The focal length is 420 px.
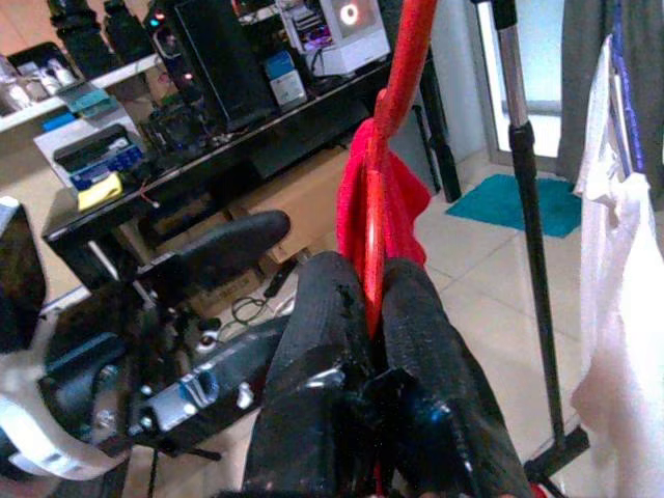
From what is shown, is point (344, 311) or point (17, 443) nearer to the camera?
point (344, 311)

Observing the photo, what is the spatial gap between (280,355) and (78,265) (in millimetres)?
1205

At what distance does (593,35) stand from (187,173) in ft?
3.543

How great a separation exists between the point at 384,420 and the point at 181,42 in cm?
122.0

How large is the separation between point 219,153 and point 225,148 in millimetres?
21

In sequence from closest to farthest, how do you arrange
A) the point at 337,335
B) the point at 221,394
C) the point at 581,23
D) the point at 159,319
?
1. the point at 337,335
2. the point at 221,394
3. the point at 159,319
4. the point at 581,23

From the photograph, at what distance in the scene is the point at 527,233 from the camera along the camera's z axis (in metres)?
0.619

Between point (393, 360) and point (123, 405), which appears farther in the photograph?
point (123, 405)

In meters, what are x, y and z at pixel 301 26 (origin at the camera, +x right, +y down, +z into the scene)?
(-0.092, -0.680, 1.308)

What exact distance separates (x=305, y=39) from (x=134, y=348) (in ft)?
4.465

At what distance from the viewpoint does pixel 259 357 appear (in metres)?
0.130

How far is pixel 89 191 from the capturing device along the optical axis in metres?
1.215

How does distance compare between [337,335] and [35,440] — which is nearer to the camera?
[337,335]

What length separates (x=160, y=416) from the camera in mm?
134

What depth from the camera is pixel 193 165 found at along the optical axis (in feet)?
3.744

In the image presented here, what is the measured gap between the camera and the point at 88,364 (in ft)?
0.472

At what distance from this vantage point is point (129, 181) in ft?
3.764

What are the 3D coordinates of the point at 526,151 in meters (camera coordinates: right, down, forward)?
(0.259, -0.120, 0.550)

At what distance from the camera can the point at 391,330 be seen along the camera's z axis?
0.221 ft

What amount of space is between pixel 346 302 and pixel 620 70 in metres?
0.500

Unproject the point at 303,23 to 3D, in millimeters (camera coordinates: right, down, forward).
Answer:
(-85, -686, 1301)

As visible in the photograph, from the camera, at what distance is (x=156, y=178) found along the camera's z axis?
43.95 inches

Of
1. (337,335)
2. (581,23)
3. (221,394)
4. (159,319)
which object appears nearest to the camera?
(337,335)
